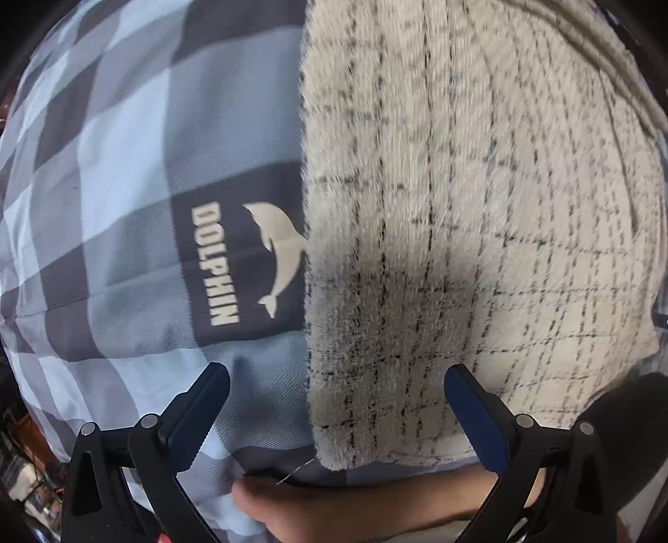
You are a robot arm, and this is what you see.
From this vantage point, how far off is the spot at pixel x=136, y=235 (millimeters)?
Approximately 93 mm.
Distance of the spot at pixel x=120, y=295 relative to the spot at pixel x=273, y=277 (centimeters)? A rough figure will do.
Approximately 9 cm.
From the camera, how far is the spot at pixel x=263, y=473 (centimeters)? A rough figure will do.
Approximately 12 cm.
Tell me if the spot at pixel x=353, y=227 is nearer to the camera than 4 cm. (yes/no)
No.
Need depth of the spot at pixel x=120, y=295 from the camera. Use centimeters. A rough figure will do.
Approximately 10 cm.
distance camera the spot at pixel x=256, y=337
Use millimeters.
Approximately 109 mm.
